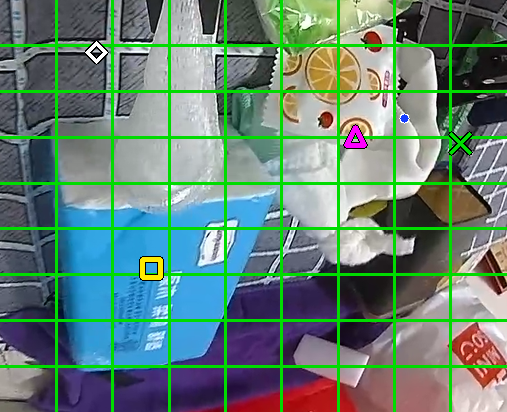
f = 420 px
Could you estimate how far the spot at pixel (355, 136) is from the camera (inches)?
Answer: Close to 7.3 inches.
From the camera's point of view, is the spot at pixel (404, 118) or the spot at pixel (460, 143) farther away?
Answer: That would be the spot at pixel (460, 143).
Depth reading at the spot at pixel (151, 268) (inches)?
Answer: The depth is 6.8 inches.
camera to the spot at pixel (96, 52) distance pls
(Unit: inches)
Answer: Approximately 6.0 inches.
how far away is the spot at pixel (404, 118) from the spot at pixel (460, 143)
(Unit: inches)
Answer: ~6.9 inches
